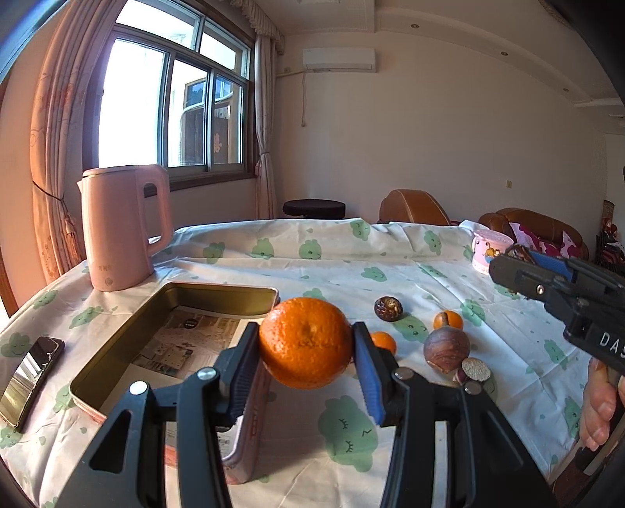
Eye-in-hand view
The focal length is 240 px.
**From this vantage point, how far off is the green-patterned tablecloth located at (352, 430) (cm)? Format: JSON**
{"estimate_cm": 14.9}

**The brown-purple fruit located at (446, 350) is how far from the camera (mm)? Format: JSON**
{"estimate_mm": 181}

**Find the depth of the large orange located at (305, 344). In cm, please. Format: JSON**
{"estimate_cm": 9.7}

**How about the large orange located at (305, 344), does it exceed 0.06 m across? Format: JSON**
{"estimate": false}

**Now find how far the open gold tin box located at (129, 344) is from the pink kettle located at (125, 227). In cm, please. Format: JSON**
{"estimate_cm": 23.3}

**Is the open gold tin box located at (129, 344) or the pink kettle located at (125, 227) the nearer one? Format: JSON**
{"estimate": "open gold tin box"}

